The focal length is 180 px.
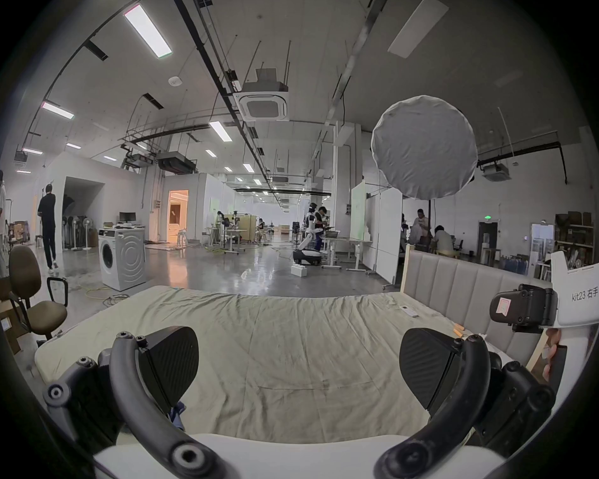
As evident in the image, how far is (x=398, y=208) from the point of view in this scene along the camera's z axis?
2729mm

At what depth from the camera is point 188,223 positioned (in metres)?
6.391

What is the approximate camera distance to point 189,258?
14.119 feet

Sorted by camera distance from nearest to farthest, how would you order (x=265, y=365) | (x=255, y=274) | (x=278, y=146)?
(x=265, y=365) → (x=255, y=274) → (x=278, y=146)

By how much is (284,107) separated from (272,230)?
5.241 metres

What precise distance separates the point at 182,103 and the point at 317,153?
5798 millimetres

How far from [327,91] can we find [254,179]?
16.175 ft

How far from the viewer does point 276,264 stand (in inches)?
172.97

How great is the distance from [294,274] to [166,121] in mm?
7571

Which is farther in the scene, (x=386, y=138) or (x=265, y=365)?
(x=386, y=138)

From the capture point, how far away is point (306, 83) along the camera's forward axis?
13.053 feet

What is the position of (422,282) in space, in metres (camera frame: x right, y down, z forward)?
(0.856, 0.301, 1.041)

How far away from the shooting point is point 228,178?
7.544 meters

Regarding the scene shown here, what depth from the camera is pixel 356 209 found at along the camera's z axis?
14.947ft

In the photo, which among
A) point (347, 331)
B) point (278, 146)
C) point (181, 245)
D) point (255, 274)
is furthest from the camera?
point (278, 146)

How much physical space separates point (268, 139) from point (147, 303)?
320.46 inches

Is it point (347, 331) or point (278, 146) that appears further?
point (278, 146)

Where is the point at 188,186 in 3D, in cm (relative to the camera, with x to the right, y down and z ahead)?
(-460.6, -222.0, 635.3)

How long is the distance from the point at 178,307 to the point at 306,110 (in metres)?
6.711

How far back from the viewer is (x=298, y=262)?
14.551ft

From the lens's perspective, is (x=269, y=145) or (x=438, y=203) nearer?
(x=438, y=203)

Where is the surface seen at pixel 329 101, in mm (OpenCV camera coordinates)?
(969, -4485, 4658)

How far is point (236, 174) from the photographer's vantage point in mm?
7561
